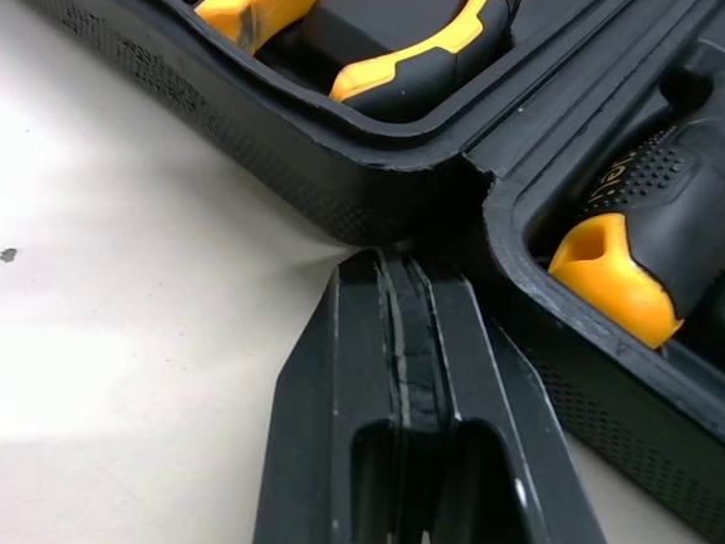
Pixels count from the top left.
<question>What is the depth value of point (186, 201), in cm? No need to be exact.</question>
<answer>Approximately 11 centimeters.</answer>
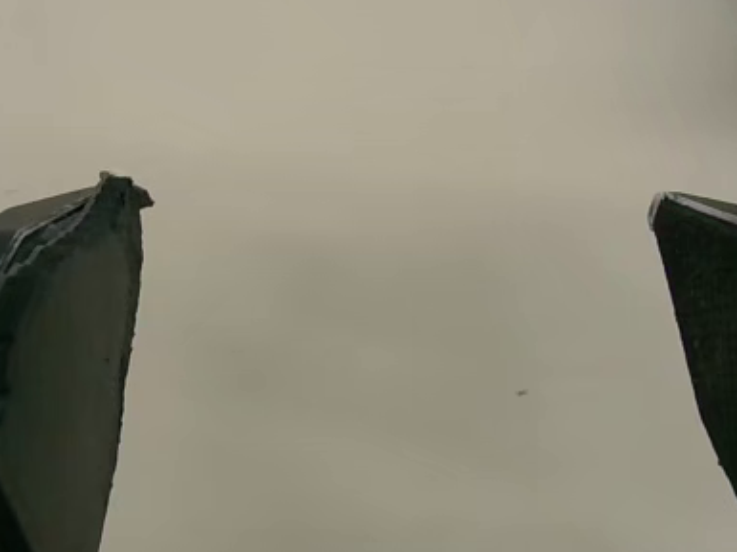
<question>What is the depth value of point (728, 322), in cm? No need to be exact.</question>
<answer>Approximately 8 centimeters.</answer>
